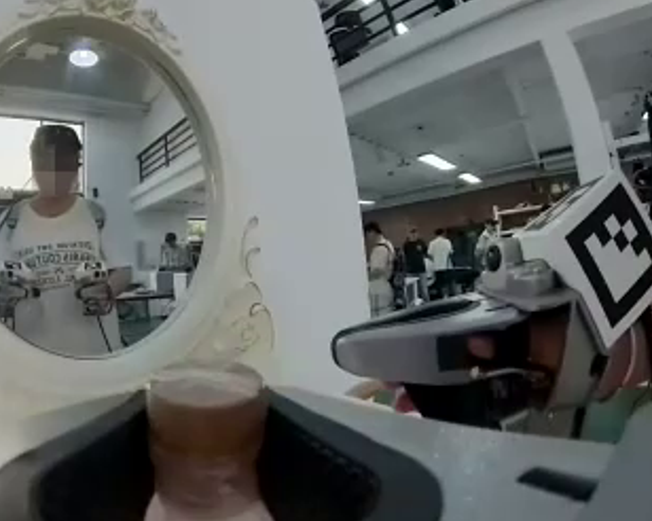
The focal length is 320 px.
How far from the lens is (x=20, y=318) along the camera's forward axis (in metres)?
0.308

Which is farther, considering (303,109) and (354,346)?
(303,109)

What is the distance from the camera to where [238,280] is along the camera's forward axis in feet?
2.066

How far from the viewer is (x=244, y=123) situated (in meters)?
0.684

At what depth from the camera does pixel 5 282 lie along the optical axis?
0.293m

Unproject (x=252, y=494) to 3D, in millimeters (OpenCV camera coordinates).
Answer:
(-17, 75, 90)

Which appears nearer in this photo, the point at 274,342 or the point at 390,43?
the point at 274,342

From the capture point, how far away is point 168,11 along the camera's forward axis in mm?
516

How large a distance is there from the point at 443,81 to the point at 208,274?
3.185 m

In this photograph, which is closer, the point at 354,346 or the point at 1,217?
the point at 354,346

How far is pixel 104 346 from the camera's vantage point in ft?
1.361

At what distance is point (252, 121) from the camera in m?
0.713

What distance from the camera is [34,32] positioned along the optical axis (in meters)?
0.298

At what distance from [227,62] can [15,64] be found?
477mm

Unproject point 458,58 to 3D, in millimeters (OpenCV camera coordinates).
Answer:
(1273, -1689, 2627)

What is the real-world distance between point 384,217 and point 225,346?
5903mm

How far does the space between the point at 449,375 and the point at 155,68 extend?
2.209 ft

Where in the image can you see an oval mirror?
[73, 204]
